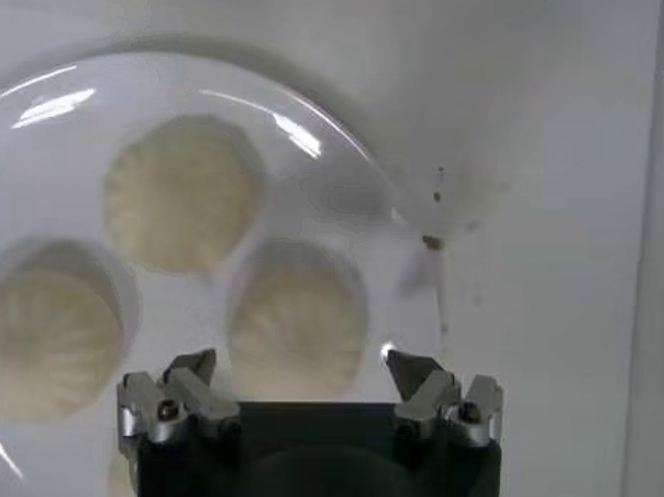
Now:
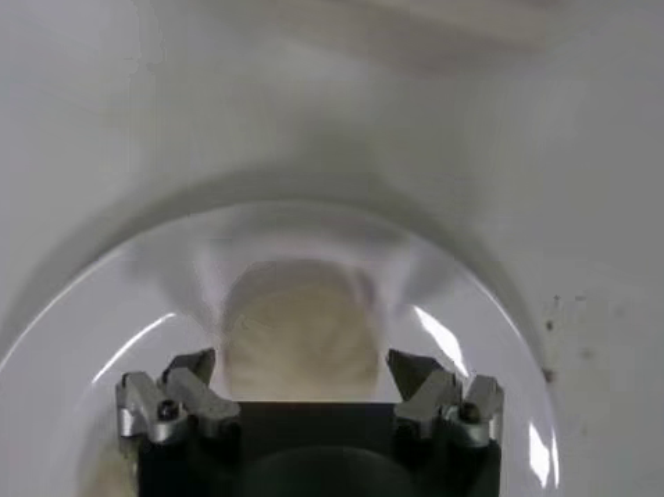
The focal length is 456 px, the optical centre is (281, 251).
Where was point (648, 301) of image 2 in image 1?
[533, 175]
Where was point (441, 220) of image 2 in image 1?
[319, 91]
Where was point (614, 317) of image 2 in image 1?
[500, 189]
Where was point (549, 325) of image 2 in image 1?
[436, 196]
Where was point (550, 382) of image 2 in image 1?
[438, 250]
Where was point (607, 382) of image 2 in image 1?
[497, 253]
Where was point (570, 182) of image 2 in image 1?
[447, 58]
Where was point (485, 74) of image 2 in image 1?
out of view
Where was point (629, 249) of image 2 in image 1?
[511, 123]
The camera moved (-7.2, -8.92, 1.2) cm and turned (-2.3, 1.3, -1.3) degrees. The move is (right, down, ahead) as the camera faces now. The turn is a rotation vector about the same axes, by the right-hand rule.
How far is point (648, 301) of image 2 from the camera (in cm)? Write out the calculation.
In image 1: (533, 175)
Lens distortion: small
Without the rotation = (533, 175) rotated by (2.3, -1.3, 1.3) degrees = (523, 163)
Disparity in y = 163 - 301 = -138 px
Pixels from centre = 163 - 251 = -88 px
Depth = (focal length · move down - pixels from centre · move ahead) / disparity = (456 · (-8.92) - (-88) · 1.2) / (-138) = (-4067.52 - (-105.6)) / (-138) = -3961.92 / (-138) = 28.7 cm
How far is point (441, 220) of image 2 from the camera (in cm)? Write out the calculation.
In image 1: (319, 91)
Lens distortion: small
Without the rotation = (319, 91) rotated by (2.3, -1.3, 1.3) degrees = (313, 71)
Disparity in y = 71 - 220 = -149 px
Pixels from centre = 71 - 251 = -180 px
Depth = (focal length · move down - pixels from centre · move ahead) / disparity = (456 · (-8.92) - (-180) · 1.2) / (-149) = (-4067.52 - (-216)) / (-149) = -3851.52 / (-149) = 25.8 cm
